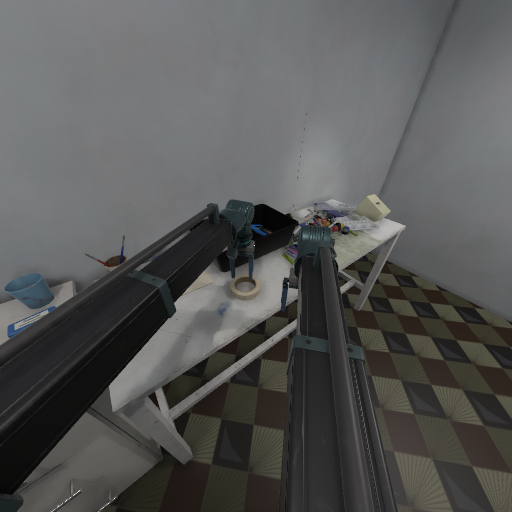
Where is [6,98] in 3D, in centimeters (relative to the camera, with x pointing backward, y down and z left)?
(-46.6, -36.9, 58.4)

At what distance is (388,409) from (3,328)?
165.5cm

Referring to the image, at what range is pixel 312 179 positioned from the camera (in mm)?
1265

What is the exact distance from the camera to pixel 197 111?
70.9 centimetres

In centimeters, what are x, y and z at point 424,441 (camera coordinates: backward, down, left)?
(-98.5, 91.7, -83.3)

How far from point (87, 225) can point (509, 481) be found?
2.034 m

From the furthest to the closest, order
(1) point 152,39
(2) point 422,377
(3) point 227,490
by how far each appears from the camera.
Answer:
(2) point 422,377, (3) point 227,490, (1) point 152,39

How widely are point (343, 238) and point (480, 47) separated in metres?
1.530

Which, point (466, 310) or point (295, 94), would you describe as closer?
point (295, 94)

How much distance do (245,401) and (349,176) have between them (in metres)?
1.651

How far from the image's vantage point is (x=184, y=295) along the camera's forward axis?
71.6 centimetres

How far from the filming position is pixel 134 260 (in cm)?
26.5

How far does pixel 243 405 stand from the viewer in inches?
43.00

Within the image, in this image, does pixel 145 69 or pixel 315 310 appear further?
pixel 145 69

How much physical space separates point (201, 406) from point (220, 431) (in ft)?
0.517

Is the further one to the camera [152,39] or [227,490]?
[227,490]

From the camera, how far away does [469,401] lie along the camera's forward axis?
112.3cm

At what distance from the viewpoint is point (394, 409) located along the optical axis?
108.8 cm

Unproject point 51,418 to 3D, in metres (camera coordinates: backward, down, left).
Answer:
(-0.185, 0.151, 0.190)

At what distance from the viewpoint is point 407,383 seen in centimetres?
119.2

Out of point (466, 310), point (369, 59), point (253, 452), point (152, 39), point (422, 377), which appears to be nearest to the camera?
point (152, 39)

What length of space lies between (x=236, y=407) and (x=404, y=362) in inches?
43.16

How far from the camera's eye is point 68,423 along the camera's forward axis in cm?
20.3
